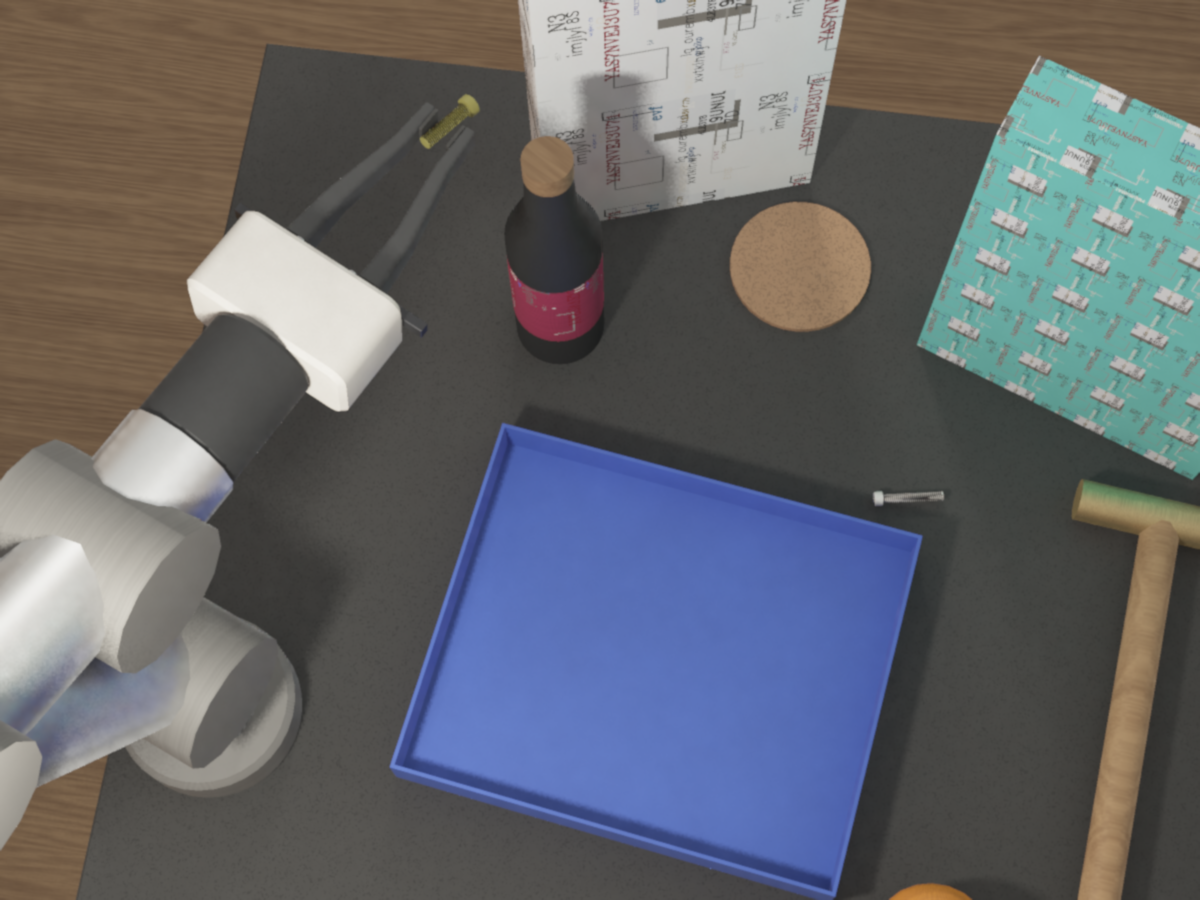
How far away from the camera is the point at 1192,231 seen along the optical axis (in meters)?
0.972

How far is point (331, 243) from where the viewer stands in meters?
1.288

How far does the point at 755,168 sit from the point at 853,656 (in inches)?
13.30

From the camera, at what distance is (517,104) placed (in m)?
1.324

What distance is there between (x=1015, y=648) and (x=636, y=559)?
24.9 cm

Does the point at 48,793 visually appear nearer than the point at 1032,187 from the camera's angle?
No

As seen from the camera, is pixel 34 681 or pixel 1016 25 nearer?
pixel 34 681

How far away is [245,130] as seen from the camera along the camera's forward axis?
2.075 m

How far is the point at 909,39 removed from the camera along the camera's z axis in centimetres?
210.3

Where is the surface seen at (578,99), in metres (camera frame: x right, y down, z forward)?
(-0.013, -0.214, 1.132)

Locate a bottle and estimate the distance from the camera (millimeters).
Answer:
(555, 258), 1113 millimeters

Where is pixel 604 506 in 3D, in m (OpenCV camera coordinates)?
(0.003, 0.037, 1.218)

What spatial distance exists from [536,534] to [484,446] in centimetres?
7.2

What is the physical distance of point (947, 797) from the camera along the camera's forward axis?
1154 mm

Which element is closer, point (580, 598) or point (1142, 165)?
point (1142, 165)

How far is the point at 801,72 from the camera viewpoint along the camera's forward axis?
1.154m

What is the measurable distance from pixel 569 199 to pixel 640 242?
21.6 cm

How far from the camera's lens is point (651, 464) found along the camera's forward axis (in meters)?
1.194

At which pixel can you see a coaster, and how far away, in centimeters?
[800,266], 127.3 centimeters
